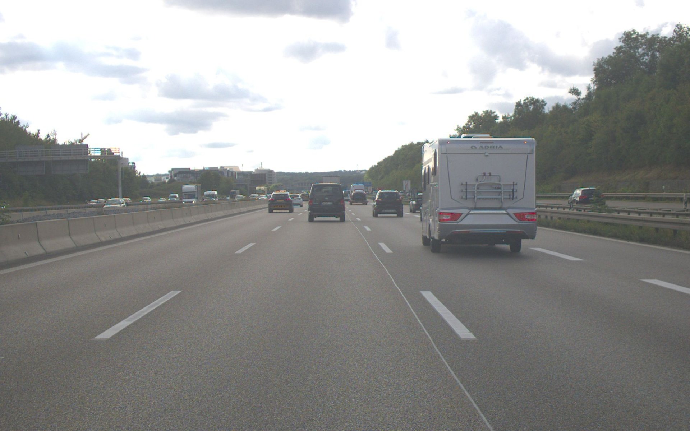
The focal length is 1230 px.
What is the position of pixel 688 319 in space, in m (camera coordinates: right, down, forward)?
(4.07, 1.27, 14.52)

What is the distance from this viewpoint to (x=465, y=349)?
11719mm

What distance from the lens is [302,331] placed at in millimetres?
13124

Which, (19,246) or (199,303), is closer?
(199,303)

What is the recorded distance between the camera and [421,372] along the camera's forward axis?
1012 cm

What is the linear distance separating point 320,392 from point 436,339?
3.36 metres

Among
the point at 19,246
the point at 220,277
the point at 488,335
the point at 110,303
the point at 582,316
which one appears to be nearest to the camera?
the point at 488,335

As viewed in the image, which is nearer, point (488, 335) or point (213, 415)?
point (213, 415)

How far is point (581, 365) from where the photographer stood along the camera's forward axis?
35.0 feet

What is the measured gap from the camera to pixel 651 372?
10.3m

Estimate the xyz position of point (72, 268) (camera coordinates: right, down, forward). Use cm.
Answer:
(-517, 110, 2352)

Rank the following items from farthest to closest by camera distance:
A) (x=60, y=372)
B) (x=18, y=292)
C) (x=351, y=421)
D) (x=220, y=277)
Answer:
(x=220, y=277) → (x=18, y=292) → (x=60, y=372) → (x=351, y=421)

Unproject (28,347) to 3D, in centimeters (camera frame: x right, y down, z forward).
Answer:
(-301, 130, 1179)

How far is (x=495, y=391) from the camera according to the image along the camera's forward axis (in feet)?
30.6

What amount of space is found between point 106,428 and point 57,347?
4.27m

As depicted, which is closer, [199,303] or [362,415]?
[362,415]

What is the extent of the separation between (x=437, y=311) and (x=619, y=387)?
5910 mm

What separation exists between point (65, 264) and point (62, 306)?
9086mm

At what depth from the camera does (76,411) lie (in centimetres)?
831

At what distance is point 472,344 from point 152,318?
165 inches

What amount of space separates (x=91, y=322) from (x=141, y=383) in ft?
14.9

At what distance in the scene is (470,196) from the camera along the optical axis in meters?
27.2

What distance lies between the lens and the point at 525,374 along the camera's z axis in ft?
33.0
